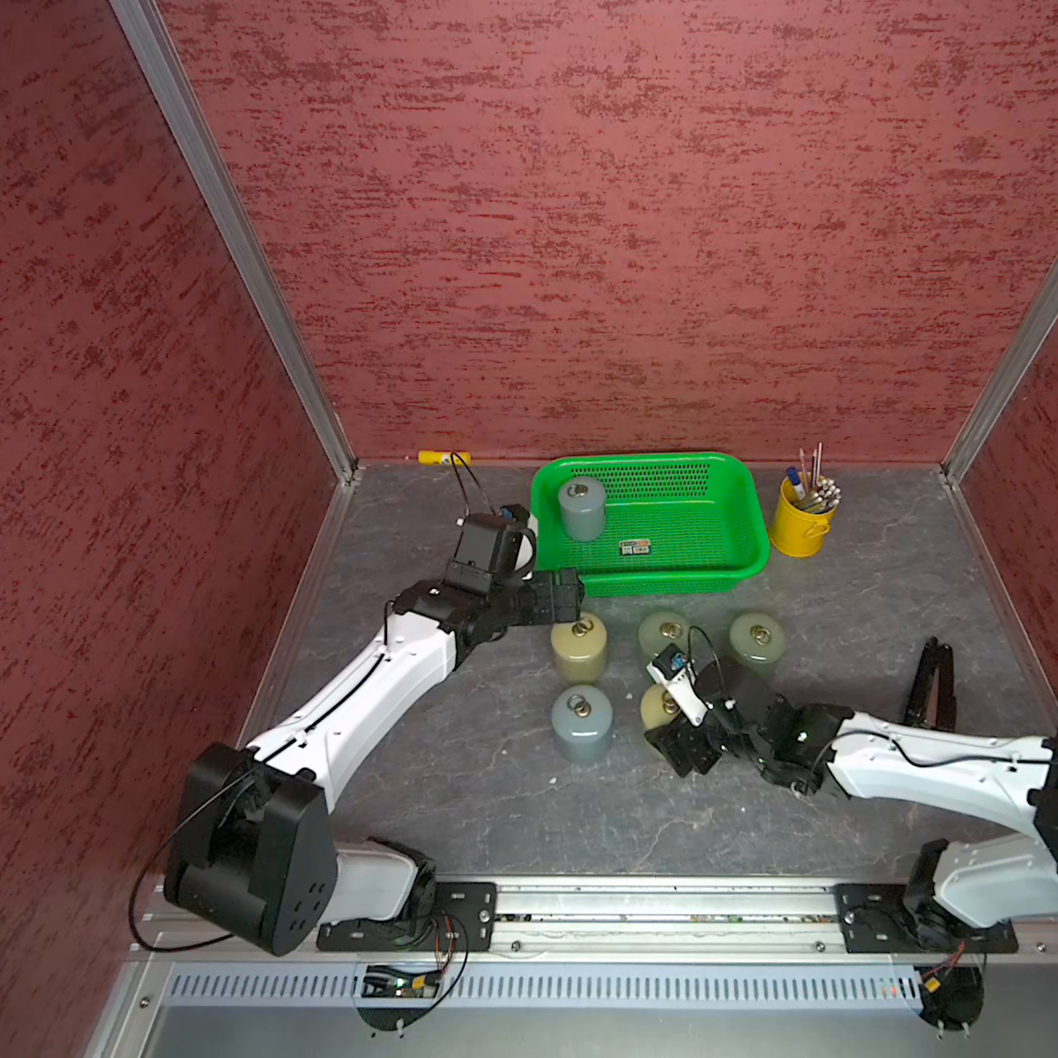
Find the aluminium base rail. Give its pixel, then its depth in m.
(618, 947), 0.746 m
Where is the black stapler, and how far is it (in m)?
(933, 705), 0.915 m
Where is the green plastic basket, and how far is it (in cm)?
(678, 524), 114.4 cm
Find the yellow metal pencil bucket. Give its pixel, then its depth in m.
(799, 532), 1.048 m
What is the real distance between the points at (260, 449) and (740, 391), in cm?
79.7
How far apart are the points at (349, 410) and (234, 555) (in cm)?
36.9
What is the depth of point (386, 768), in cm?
87.2
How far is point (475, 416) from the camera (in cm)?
119.0
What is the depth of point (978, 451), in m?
1.212
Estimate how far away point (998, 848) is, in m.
0.584
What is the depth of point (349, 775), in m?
0.478
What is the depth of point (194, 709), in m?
0.839
